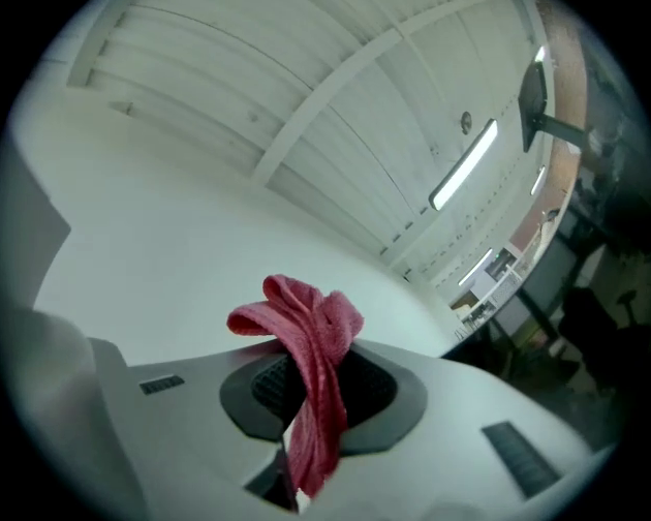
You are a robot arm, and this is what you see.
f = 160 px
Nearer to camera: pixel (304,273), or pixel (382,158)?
pixel (304,273)
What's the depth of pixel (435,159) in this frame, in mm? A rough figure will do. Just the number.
1229
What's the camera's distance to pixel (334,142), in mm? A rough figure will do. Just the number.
956
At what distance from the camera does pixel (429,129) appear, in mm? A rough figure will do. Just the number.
1005
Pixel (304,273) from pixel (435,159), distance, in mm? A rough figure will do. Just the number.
1756
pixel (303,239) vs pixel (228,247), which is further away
pixel (303,239)
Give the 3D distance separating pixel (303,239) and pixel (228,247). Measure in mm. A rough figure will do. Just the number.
396
